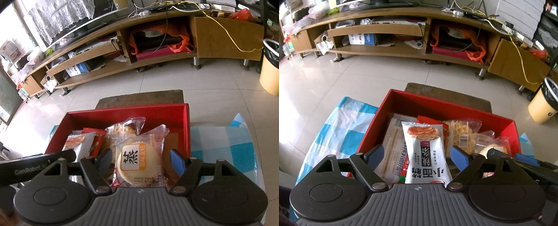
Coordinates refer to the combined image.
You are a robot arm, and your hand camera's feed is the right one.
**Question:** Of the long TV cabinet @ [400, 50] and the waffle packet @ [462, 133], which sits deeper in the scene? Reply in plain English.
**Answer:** Of the long TV cabinet @ [400, 50] and the waffle packet @ [462, 133], the one sitting further away is the long TV cabinet.

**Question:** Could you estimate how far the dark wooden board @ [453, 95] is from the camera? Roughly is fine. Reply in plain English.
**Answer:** From the look of it, the dark wooden board @ [453, 95] is 38 cm from the camera.

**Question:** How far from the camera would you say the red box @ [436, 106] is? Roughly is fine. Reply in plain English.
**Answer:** From where the picture was taken, the red box @ [436, 106] is about 26 cm away.

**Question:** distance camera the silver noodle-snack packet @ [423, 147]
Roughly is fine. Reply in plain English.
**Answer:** The estimated depth of the silver noodle-snack packet @ [423, 147] from the camera is 18 cm.

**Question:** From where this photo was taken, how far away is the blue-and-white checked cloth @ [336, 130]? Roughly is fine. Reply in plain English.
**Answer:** The distance from the camera to the blue-and-white checked cloth @ [336, 130] is 26 cm.

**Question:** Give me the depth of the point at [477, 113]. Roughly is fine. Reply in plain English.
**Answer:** The point at [477, 113] lies at roughly 25 cm from the camera.

